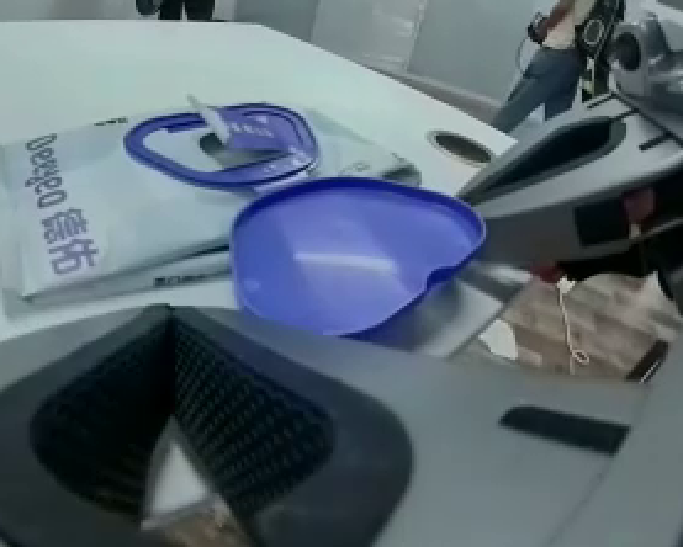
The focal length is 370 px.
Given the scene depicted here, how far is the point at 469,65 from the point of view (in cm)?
349.8

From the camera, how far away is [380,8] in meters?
3.296

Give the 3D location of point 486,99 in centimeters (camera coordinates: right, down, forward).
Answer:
(154.6, -157.0, 366.1)

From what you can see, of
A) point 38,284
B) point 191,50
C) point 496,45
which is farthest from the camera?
point 496,45

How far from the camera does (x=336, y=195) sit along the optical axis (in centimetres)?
16.5

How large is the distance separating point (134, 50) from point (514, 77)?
13.185 ft

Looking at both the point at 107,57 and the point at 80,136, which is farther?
the point at 107,57

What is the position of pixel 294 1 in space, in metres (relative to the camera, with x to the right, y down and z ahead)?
(-0.279, -2.874, 3.381)

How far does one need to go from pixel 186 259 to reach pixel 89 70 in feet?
0.878

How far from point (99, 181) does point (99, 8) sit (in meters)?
3.246

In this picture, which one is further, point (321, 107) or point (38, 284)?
point (321, 107)

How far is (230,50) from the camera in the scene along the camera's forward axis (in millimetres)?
401

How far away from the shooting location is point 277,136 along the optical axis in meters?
0.187

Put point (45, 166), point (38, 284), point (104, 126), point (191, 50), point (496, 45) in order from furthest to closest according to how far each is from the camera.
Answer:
point (496, 45)
point (191, 50)
point (104, 126)
point (45, 166)
point (38, 284)

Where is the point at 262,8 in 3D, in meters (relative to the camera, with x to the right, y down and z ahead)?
(-0.672, -2.936, 3.485)

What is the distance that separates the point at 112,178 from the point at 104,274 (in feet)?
0.150

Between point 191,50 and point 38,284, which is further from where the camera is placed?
point 191,50

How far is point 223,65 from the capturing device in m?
0.351

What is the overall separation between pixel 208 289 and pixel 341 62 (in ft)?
1.488

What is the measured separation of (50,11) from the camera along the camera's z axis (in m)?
1.596

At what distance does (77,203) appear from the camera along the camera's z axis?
4.51 inches

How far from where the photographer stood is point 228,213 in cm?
14.5

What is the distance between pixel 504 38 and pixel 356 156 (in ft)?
13.221
